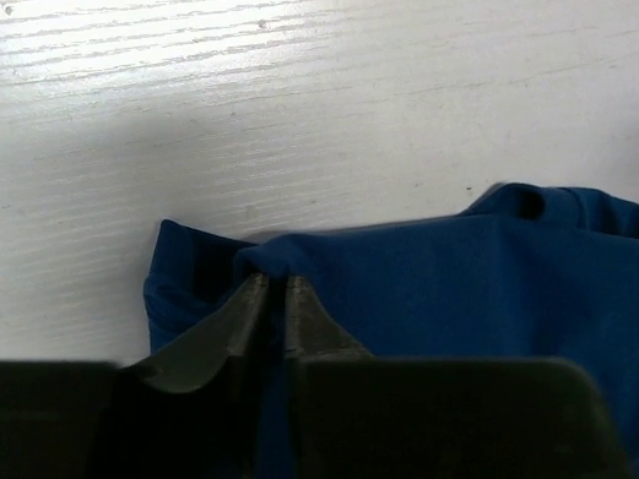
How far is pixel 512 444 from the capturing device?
3.2 centimetres

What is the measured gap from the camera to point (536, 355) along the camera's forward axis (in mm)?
202

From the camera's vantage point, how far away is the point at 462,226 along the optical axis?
187 mm

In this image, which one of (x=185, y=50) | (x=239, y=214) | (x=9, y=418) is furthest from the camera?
(x=239, y=214)

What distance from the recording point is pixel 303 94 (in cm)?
16.4

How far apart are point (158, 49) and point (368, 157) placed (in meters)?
0.081

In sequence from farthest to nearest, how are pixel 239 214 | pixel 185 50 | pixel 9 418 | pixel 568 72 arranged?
pixel 568 72 > pixel 239 214 > pixel 185 50 > pixel 9 418

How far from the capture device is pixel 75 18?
0.136 m

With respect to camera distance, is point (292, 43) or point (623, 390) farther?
point (623, 390)

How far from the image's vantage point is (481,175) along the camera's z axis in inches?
7.75

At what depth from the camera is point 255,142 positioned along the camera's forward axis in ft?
0.538

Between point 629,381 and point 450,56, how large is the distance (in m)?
0.154

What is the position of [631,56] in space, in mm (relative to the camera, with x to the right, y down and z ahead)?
(129, -76, 204)

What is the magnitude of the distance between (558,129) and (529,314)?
77 mm

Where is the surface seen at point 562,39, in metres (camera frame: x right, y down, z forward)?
(0.095, -0.078, 0.191)

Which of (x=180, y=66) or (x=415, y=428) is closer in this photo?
(x=415, y=428)

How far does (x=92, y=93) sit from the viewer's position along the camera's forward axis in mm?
143

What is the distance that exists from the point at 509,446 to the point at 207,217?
145mm

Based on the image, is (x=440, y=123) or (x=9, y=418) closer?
(x=9, y=418)

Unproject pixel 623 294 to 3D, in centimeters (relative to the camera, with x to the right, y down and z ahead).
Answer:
(12.1, 2.2, 19.8)

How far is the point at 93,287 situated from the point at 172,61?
8.0 cm

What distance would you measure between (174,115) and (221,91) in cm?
1.7

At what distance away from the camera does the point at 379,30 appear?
166 mm
